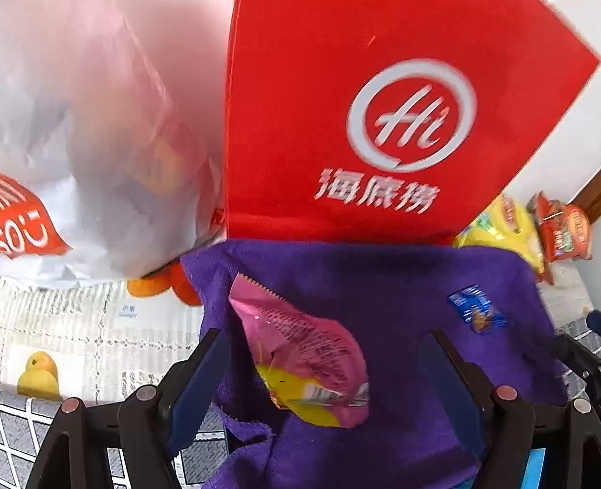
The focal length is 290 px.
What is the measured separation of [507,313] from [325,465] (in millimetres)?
254

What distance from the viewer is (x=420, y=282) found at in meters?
0.269

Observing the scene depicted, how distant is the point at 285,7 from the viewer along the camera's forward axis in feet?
0.332

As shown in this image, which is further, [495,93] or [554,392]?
[554,392]

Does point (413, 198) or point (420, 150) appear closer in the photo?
point (420, 150)

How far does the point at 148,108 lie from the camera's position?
151mm

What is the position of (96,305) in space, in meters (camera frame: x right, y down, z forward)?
(-0.177, 0.050, 0.204)

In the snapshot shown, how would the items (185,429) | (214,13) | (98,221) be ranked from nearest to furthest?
1. (185,429)
2. (98,221)
3. (214,13)

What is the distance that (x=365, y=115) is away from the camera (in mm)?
158

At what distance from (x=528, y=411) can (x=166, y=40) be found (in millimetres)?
300

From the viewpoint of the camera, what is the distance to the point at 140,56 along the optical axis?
0.449 ft

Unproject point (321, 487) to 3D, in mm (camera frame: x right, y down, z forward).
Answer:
(10, 168, 152)

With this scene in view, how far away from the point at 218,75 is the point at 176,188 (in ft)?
0.352

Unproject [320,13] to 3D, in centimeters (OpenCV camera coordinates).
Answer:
(0.6, -10.7, 10.5)

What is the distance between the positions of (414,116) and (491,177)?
9.5 cm

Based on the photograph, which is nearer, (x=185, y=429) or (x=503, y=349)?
(x=185, y=429)

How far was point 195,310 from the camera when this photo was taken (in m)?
0.224

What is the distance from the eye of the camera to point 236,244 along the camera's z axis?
22.2 centimetres

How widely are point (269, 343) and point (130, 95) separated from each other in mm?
160

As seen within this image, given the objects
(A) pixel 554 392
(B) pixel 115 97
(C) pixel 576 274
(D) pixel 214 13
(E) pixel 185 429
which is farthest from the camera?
(C) pixel 576 274

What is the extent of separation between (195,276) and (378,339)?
0.509 feet

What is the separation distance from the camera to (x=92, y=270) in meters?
0.183

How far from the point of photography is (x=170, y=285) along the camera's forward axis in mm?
231
